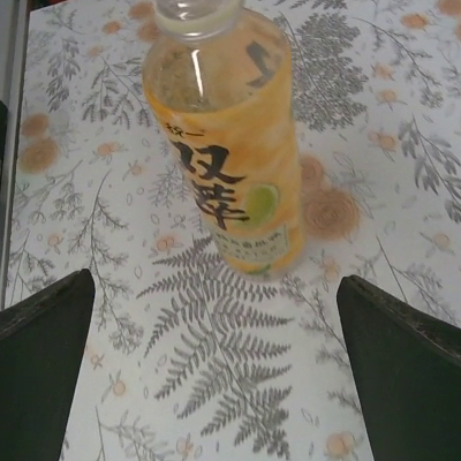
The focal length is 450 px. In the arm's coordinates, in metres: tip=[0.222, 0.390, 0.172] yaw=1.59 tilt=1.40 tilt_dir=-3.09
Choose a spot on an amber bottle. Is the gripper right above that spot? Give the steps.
Amber bottle: pixel (218, 125)
Where the gripper would land: (266, 383)
Offset right in the image ~ 0.003 m
Offset up in the image ~ 0.063 m
Image right, in the arm's axes = (cos(yaw), sin(yaw)) = (cos(1.59), sin(1.59)) = (-0.019, 1.000)
Image up, in the arm's axes = (-sin(yaw), cos(yaw)) = (-1.000, -0.019)
Move = offset right * image right + offset up * image up = 0.003 * (-0.019, 1.000) + 0.063 * (-1.000, -0.019) = (-0.063, 0.002) m
New position = tip + move = (0.222, 0.390) + (-0.063, 0.002) = (0.159, 0.392) m
Distance to move = sqrt((-0.063)**2 + 0.002**2) = 0.063 m
Lined up (within 0.02 m)? 0.063 >= 0.02, so no
